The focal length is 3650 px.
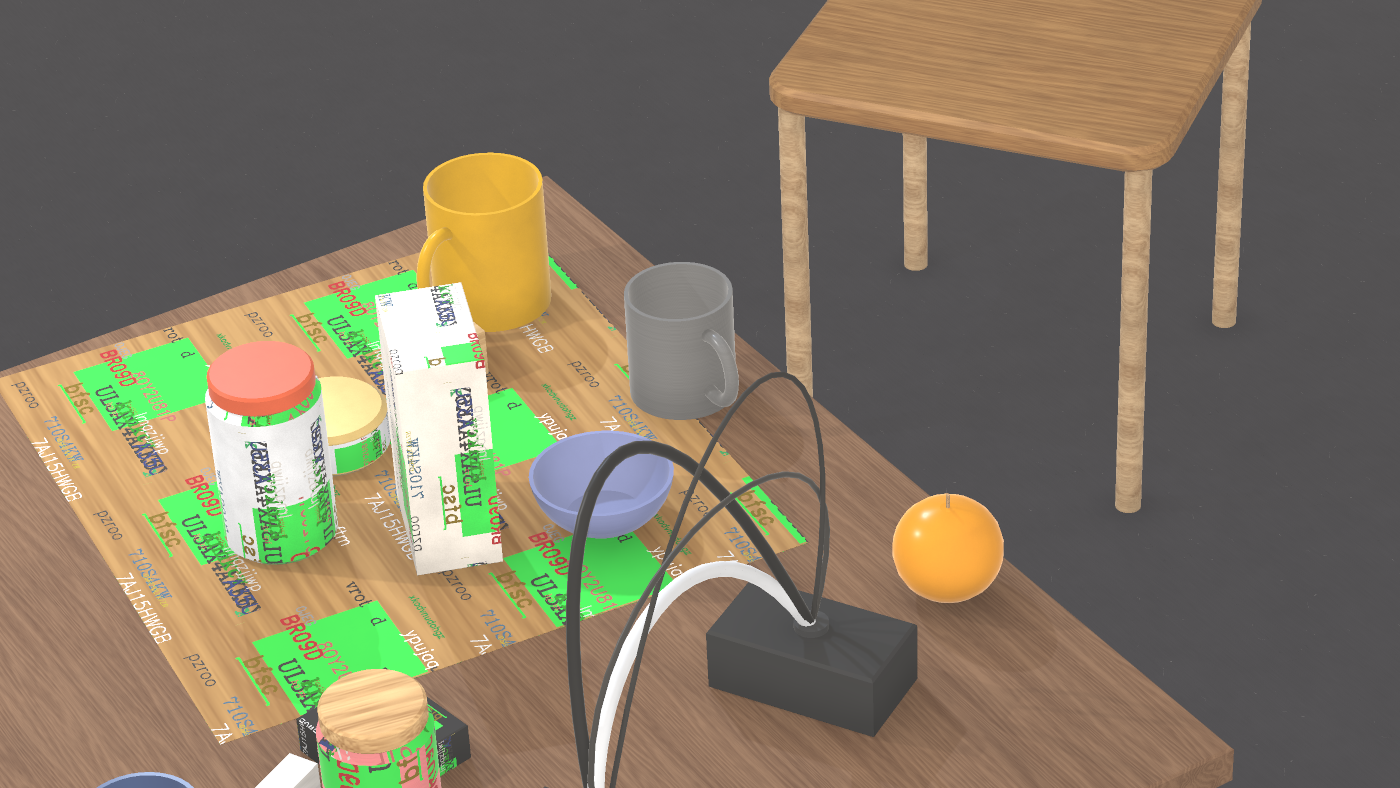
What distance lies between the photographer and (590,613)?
2.49 meters

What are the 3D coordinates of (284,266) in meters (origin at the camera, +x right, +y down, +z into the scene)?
(-0.504, -0.155, 4.436)

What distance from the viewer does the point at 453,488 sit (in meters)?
2.50

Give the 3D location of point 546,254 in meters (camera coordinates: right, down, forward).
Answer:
(-0.117, -0.106, 2.789)

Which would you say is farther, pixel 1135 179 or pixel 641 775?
pixel 1135 179

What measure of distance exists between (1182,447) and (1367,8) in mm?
1039

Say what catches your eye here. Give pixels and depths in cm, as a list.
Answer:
- mug (681,340): 263.7 cm
- bowl (619,494): 259.8 cm

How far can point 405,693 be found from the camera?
219.9 cm

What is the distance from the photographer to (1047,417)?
4.11m

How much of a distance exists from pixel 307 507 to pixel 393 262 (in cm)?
38.7

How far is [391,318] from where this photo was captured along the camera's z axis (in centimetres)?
249.2

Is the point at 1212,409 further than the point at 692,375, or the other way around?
the point at 1212,409

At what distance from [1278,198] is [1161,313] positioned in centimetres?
29.6

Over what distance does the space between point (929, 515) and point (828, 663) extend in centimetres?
15.0

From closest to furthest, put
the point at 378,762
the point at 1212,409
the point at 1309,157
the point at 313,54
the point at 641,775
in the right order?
the point at 378,762 < the point at 641,775 < the point at 1212,409 < the point at 1309,157 < the point at 313,54

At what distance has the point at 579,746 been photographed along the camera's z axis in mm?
2156

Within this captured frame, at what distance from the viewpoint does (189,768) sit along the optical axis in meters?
2.38

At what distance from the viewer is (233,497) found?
2.52 m
